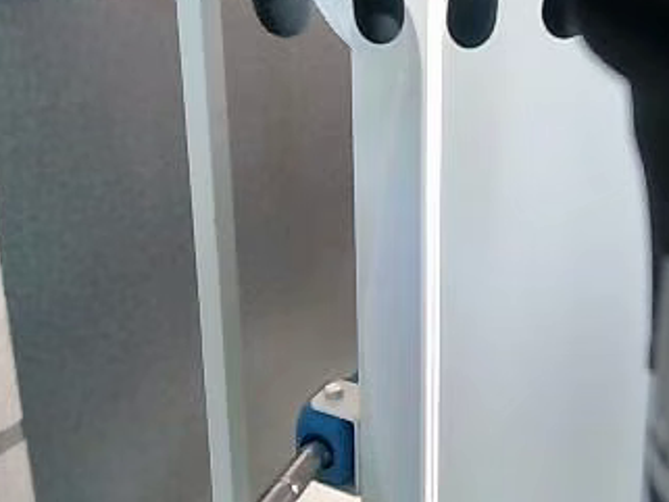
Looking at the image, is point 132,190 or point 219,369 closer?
point 219,369

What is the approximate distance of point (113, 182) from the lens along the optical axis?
0.763 metres

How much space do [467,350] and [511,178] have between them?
0.094 m

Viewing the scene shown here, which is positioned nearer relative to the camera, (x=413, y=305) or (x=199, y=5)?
(x=413, y=305)

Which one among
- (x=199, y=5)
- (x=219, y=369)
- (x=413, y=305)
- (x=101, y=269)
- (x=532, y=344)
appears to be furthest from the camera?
(x=101, y=269)

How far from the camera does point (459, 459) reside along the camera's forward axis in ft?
1.138

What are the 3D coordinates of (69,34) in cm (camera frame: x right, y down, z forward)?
(-25.8, -21.6, 69.6)

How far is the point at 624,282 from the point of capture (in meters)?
0.285

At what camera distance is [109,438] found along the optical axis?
32.12 inches

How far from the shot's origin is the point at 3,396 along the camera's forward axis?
2.337ft

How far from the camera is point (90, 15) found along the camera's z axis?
27.87 inches

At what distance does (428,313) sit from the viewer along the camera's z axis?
0.336 m

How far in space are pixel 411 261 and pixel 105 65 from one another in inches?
20.19

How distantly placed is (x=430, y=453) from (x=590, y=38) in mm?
316

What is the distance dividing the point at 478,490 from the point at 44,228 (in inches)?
21.30

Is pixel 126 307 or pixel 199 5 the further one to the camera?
pixel 126 307

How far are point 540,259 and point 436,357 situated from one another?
79 millimetres

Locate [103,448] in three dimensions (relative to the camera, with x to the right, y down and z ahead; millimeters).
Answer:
(-262, 230, 813)

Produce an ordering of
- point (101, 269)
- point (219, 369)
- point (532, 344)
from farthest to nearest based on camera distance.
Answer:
1. point (101, 269)
2. point (219, 369)
3. point (532, 344)

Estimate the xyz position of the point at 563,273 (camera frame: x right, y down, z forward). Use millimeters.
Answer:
(110, 11, 299)

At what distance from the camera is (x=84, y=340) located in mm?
769

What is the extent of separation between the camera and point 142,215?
80.0 centimetres

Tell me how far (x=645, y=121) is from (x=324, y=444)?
419 millimetres
